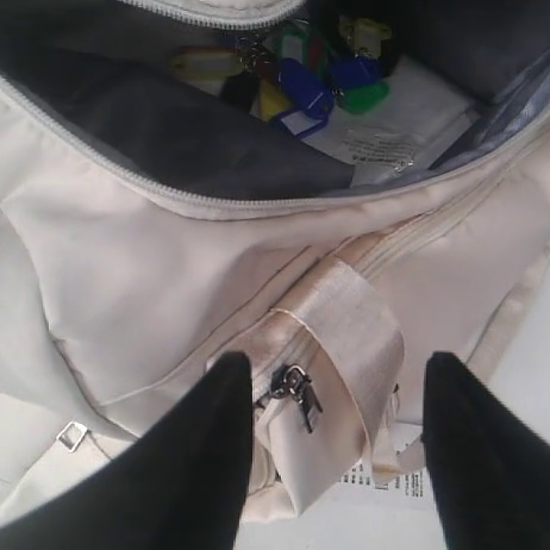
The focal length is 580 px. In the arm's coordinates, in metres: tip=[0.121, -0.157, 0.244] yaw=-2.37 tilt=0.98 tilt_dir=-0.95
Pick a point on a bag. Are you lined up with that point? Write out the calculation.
Bag: at (149, 231)
Going straight down, the gripper lands at: (232, 547)
Offset right in the image ≈ -0.049 m
Offset up in the image ≈ 0.059 m
Image right, in the arm's axes = (cos(yaw), sin(yaw)) = (cos(-2.37), sin(-2.37)) = (-0.717, -0.697)
Image up, in the arm's axes = (-sin(yaw), cos(yaw)) = (0.697, -0.717)
Move = offset right × image right + offset up × image up = -0.049 × (-0.717, -0.697) + 0.059 × (0.697, -0.717) = (0.076, -0.008) m
New position = tip + move = (0.121, -0.157) + (0.076, -0.008) = (0.197, -0.165) m
Distance to move = √(0.076² + (-0.008)²) = 0.076 m
Lined up (within 0.02 m)? 0.076 ≥ 0.02, so no
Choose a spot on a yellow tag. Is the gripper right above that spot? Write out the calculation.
Yellow tag: at (274, 102)
Going straight down, the gripper lands at: (232, 547)
Offset right in the image ≈ -0.006 m (as if seen from straight overhead; perspective puts the point's pixel right of the landing spot)
Offset up in the image ≈ 0.242 m
Image right, in the arm's axes = (cos(yaw), sin(yaw)) = (cos(-2.37), sin(-2.37)) = (-0.717, -0.697)
Image up, in the arm's axes = (-sin(yaw), cos(yaw)) = (0.697, -0.717)
Move = offset right × image right + offset up × image up = -0.006 × (-0.717, -0.697) + 0.242 × (0.697, -0.717) = (0.173, -0.169) m
New position = tip + move = (0.121, -0.157) + (0.173, -0.169) = (0.294, -0.326) m
Distance to move = √(0.173² + (-0.169)²) = 0.242 m
Lined up (within 0.02 m)? 0.242 ≥ 0.02, so no
